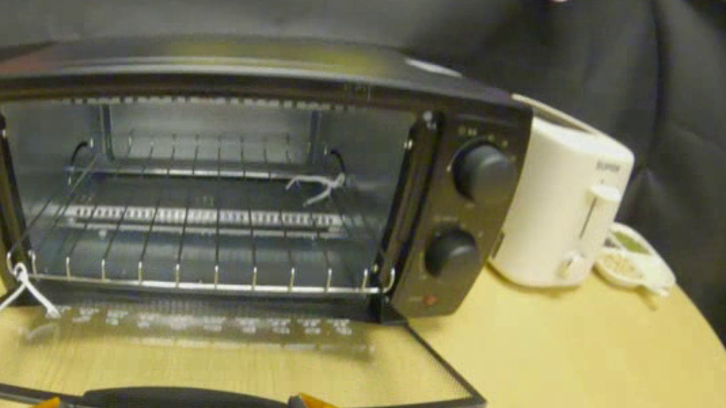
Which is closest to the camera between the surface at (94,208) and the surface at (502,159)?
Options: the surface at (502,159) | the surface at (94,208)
the surface at (502,159)
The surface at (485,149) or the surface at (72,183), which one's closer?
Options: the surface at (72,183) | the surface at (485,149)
the surface at (485,149)
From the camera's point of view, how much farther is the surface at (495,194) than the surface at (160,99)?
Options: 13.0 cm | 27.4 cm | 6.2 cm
6.2 cm
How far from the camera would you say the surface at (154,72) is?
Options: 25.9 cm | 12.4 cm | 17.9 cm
17.9 cm
